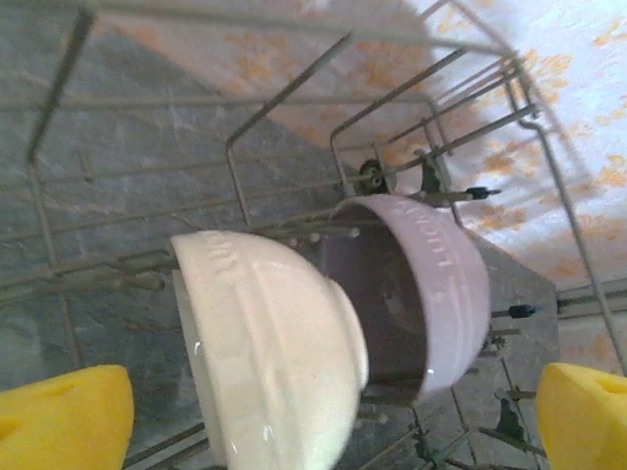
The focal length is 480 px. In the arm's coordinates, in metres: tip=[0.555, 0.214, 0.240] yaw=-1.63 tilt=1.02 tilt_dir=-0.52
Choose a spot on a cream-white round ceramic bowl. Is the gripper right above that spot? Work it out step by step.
Cream-white round ceramic bowl: at (273, 330)
Going straight down, the gripper lands at: (214, 397)
Gap right in the picture ≈ 0.017 m
Gap up in the picture ≈ 0.020 m
Picture right, in the arm's axes = (cos(yaw), sin(yaw)) = (cos(-1.63), sin(-1.63)) = (-0.059, -0.998)
Picture up, in the arm's axes = (-sin(yaw), cos(yaw)) = (0.998, -0.059)
Move = gap right × picture right + gap up × picture up = 0.017 × (-0.059, -0.998) + 0.020 × (0.998, -0.059) = (0.019, -0.018) m
Target = tip + move = (0.555, 0.214) + (0.019, -0.018) = (0.574, 0.196) m
Distance to move = √(0.019² + (-0.018)²) = 0.026 m
Lined up (within 0.02 m)? 0.026 ≥ 0.02, so no
